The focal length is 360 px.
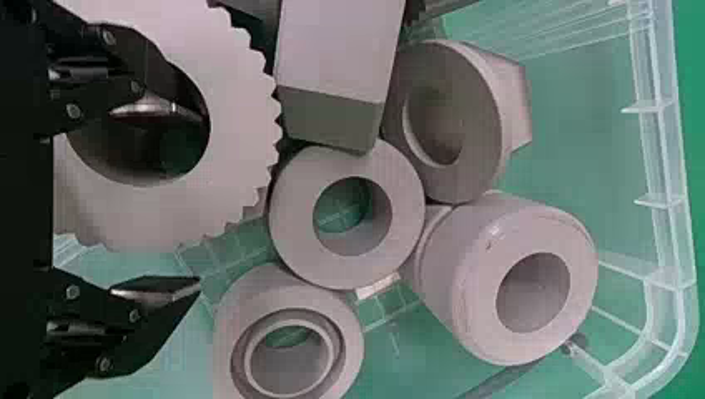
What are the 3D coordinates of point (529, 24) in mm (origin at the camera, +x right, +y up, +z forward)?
(96, 97, 194)

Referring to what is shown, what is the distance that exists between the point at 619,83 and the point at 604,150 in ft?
0.12

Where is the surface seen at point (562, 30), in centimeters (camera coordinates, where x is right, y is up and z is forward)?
(10.4, 8.6, 17.7)

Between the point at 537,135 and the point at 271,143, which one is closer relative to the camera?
the point at 271,143

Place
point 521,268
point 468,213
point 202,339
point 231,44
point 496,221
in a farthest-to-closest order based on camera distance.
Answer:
point 202,339 → point 521,268 → point 468,213 → point 496,221 → point 231,44

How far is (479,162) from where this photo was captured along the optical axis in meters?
0.20

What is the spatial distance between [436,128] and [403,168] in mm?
35

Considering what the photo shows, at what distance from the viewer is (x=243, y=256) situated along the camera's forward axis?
25.8 centimetres

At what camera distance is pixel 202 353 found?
0.27 metres

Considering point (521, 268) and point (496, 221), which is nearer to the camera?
point (496, 221)

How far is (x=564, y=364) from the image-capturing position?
21.7 cm

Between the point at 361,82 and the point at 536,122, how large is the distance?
0.411 feet

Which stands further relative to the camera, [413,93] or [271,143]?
[413,93]

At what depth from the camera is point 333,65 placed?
151 mm

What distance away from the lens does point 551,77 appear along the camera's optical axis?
0.639 feet

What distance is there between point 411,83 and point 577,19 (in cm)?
8.7

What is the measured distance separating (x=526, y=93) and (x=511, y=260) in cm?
9.4

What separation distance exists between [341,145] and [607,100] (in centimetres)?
13.3

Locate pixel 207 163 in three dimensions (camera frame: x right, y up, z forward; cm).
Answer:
(-5.9, 1.6, 14.4)

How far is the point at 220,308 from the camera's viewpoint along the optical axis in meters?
0.24

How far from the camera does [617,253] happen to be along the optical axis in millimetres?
204

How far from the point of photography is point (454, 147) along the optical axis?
0.22 meters

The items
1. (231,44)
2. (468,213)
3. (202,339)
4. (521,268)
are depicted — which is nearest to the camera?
(231,44)
